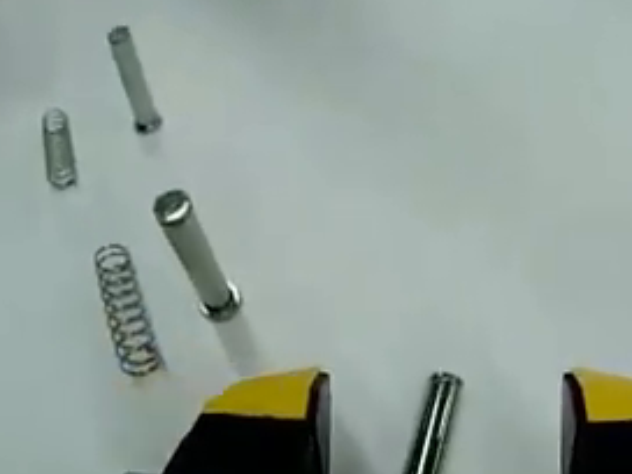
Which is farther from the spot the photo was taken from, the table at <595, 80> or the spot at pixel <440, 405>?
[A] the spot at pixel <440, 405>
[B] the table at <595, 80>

[B]

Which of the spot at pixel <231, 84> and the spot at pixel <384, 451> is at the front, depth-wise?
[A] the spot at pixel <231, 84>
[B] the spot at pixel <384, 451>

[B]

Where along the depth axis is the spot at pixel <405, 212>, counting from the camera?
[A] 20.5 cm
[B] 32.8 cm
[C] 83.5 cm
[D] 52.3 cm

[A]

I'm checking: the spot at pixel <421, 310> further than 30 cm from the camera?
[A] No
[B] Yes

[A]

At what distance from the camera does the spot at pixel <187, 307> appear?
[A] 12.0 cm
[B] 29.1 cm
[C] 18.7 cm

[C]

